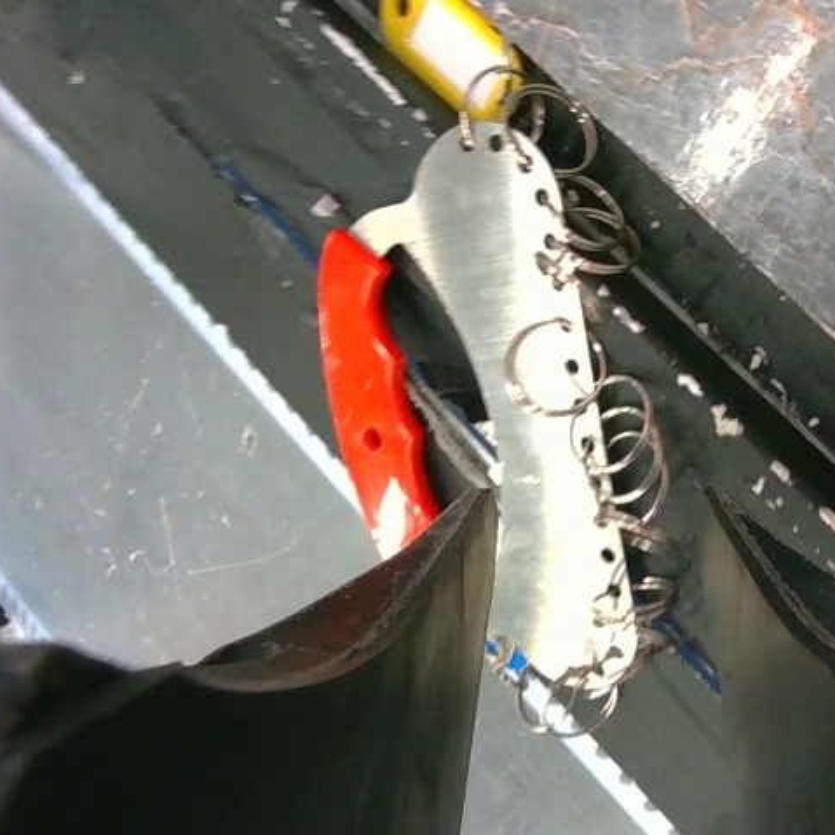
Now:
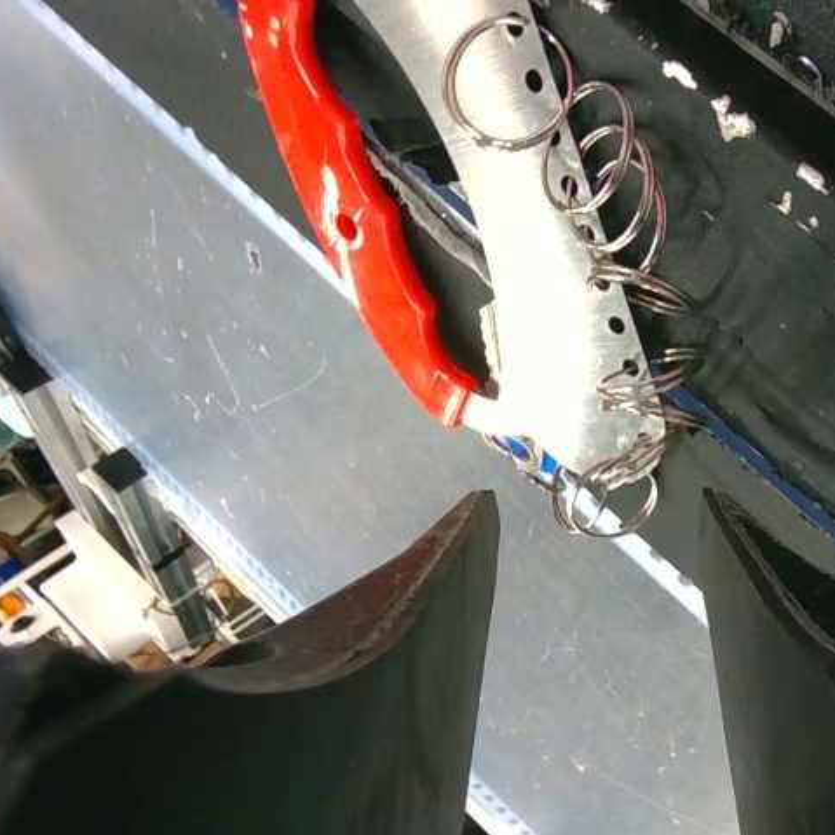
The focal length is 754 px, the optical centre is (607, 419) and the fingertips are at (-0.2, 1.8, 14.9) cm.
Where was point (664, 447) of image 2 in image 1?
[633, 663]
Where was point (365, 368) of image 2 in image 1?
[340, 554]
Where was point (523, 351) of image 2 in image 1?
[517, 564]
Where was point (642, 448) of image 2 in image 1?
[612, 660]
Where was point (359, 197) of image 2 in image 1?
[391, 418]
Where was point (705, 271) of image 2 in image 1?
[687, 521]
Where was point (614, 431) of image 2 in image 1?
[588, 640]
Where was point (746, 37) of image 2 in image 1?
[733, 358]
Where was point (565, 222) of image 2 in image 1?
[581, 471]
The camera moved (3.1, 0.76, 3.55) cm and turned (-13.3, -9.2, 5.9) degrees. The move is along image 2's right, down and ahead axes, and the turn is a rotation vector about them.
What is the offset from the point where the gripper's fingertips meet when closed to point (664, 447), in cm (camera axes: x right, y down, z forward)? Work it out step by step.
Match in image 1: (633, 663)
Lens distortion: small
With the camera's turn undone = (633, 663) rotated by (13.3, 9.2, -5.9) degrees = (768, 473)
Parallax in x = 768 - 664 = 104 px
Pixels from centre = 768 - 607 = 161 px
Depth = (focal length * move right - pixels from centre * move ahead) / parallax = (754 * 3.1 - 161 * 3.55) / 104 = (2337.4 - 571.55) / 104 = 1765.85 / 104 = 17.0 cm
Right of the camera = (x - centre x) * depth / focal length = (664 - 607) * 17.0 / 754 = 1.3 cm
Down from the camera = (y - centre y) * depth / focal length = (447 - 419) * 17.0 / 754 = 0.6 cm
Offset = (right, down, depth) - fingertips = (1.3, 0.6, 17.0) - (-0.2, 1.8, 14.9) = (1.5, -1.2, 2.1) cm
Between the fingers? no
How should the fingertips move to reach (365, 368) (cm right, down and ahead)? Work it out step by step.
Match in image 1: (340, 554)
Lens distortion: small
With the camera's turn undone = (340, 554) rotated by (13.3, 9.2, -5.9) degrees = (479, 395)
Parallax in x = 479 - 365 = 114 px
Pixels from centre = 479 - 607 = -128 px
Depth = (focal length * move right - pixels from centre * move ahead) / parallax = (754 * 3.1 - (-128) * 3.55) / 114 = (2337.4 - (-454.4)) / 114 = 2791.8 / 114 = 24.5 cm
Right of the camera = (x - centre x) * depth / focal length = (365 - 607) * 24.5 / 754 = -7.9 cm
Down from the camera = (y - centre y) * depth / focal length = (368 - 419) * 24.5 / 754 = -1.7 cm
Offset = (right, down, depth) - fingertips = (-7.9, -1.7, 24.5) - (-0.2, 1.8, 14.9) = (-7.7, -3.5, 9.6) cm
Between the fingers? no
